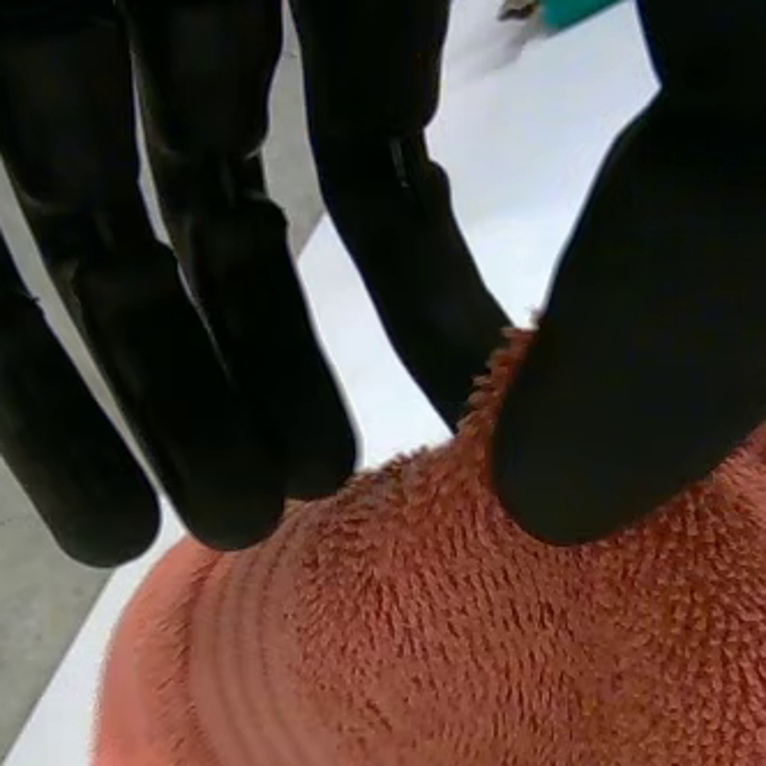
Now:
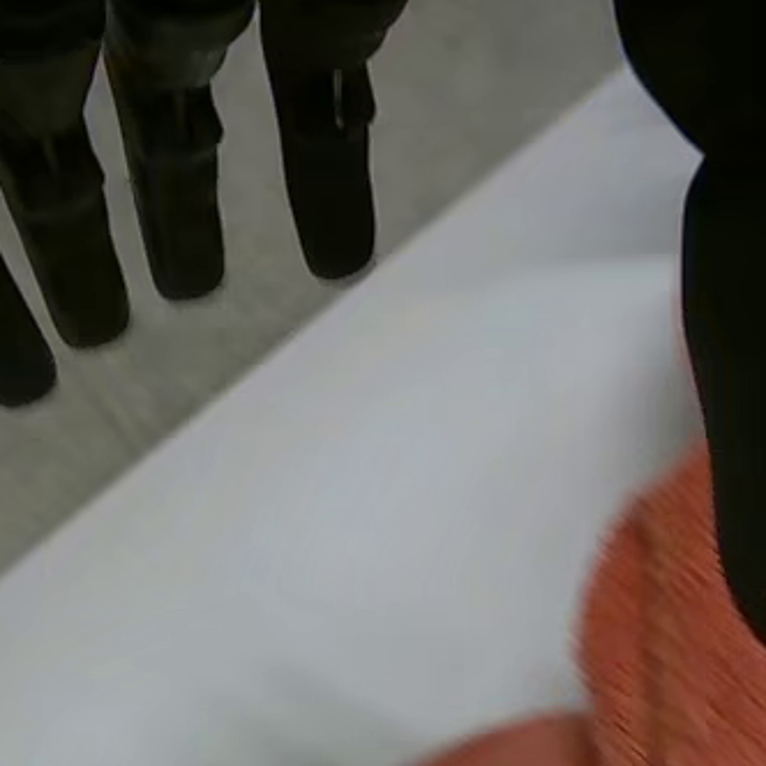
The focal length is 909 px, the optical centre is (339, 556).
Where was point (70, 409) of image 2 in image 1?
hidden
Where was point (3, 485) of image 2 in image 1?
[40, 572]
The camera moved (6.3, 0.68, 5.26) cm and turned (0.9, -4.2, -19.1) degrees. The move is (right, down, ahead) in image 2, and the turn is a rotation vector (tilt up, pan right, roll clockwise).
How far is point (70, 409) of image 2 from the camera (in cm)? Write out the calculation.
Match in image 1: hidden, so can't triangulate
Depth by eye ≈ 60.8 cm
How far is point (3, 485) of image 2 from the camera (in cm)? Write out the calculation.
Match in image 1: (40, 572)
Lens distortion: small
With the camera's turn undone = (40, 572) rotated by (-0.9, 4.2, 19.1) degrees = (120, 500)
Disparity in x = 120 - 3 = 117 px
Pixels from centre = 120 - 339 = -219 px
Depth = (focal length × move right - pixels from centre × move ahead) / disparity = (909 × 6.3 - (-219) × 5.26) / 117 = (5726.7 - (-1151.94)) / 117 = 6878.64 / 117 = 58.8 cm
